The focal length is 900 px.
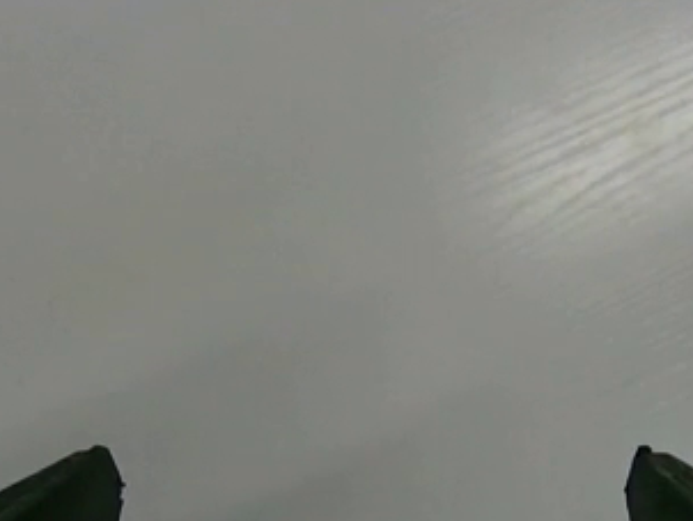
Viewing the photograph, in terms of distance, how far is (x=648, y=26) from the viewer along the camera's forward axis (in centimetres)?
31.8

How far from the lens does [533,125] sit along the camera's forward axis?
32.1 cm

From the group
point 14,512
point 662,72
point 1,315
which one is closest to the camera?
point 14,512

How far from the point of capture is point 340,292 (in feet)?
1.075

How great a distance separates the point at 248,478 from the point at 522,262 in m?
0.128

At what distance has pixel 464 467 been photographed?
1.060 ft

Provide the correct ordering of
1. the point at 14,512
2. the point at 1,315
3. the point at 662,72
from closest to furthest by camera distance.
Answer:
1. the point at 14,512
2. the point at 662,72
3. the point at 1,315

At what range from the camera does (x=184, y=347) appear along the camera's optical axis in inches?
13.10

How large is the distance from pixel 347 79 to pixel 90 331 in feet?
0.429

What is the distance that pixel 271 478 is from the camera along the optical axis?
0.330 metres

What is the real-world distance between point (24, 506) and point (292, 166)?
225 millimetres

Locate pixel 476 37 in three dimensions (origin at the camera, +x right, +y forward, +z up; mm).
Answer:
(46, 323, 78)

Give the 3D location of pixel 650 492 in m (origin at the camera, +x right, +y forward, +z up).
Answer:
(0.046, 0.130, -0.035)

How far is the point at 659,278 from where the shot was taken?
0.317 meters

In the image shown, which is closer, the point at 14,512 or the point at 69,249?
the point at 14,512

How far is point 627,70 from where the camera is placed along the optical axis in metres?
0.318

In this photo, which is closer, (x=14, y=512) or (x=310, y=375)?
(x=14, y=512)

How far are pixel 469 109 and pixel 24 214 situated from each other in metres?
0.165

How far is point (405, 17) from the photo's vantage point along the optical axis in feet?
1.069

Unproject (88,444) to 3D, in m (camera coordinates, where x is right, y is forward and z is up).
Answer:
(-0.096, 0.336, -0.069)

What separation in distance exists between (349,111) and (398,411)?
10.9 centimetres

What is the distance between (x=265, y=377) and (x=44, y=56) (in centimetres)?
13.9
